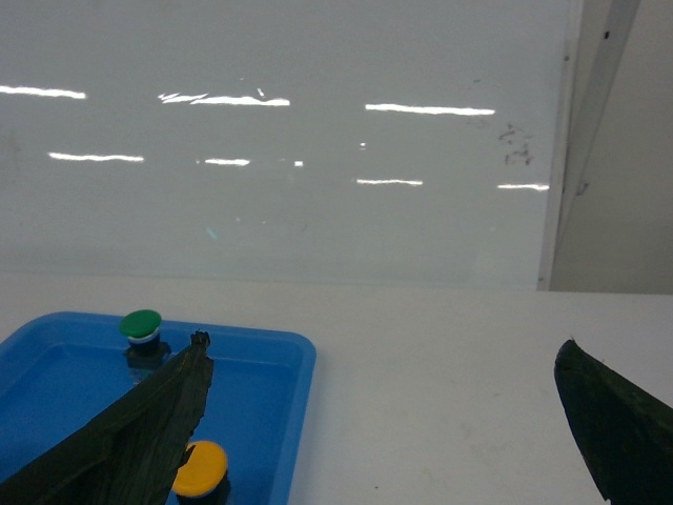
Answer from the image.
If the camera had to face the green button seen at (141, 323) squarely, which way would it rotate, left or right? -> left
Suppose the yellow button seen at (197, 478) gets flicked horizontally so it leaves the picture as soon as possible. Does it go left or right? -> left
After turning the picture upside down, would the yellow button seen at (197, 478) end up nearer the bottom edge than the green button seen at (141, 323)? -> no
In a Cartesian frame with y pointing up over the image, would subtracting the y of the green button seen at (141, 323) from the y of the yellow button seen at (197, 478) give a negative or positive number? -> negative
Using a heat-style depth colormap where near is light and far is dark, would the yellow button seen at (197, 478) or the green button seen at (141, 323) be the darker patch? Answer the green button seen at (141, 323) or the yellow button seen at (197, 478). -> the green button
